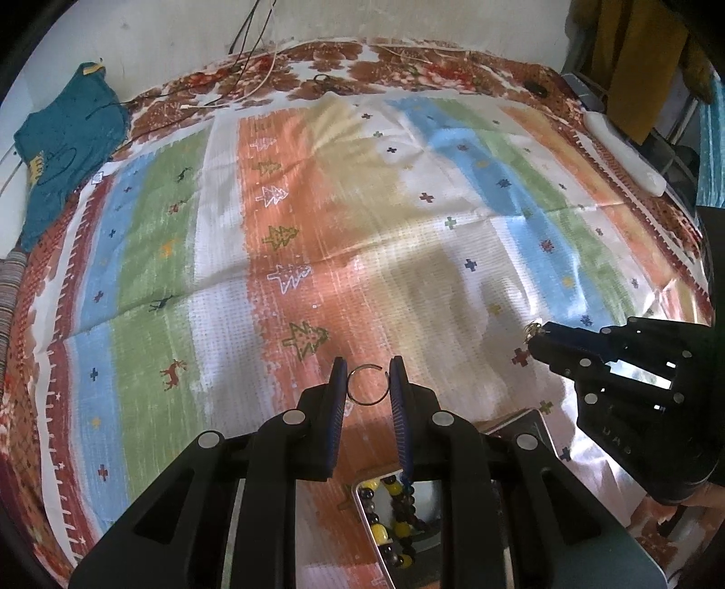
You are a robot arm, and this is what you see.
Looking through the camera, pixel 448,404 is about 23 cm away.
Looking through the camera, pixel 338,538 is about 16 cm away.
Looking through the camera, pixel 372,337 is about 25 cm away.
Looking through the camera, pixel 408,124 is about 43 cm away.
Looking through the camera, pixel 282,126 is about 40 cm away.
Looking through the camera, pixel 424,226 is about 30 cm away.
